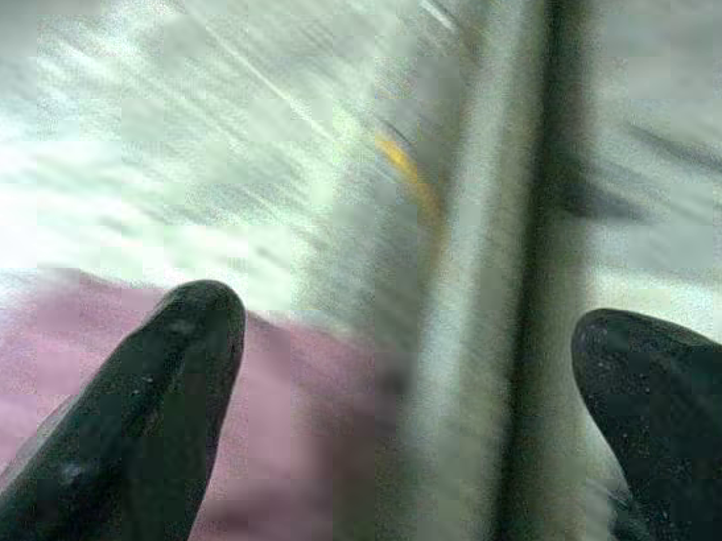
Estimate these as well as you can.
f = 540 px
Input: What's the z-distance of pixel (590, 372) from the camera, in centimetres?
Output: 9.6 cm
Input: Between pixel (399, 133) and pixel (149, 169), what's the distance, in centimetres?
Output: 17.6 cm
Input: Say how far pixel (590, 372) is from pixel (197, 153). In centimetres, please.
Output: 31.3 cm
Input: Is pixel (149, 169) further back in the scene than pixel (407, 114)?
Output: yes
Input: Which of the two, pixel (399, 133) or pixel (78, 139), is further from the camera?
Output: pixel (78, 139)
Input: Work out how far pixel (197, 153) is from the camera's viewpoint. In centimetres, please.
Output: 35.5 cm
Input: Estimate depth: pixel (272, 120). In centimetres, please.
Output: 34.2 cm
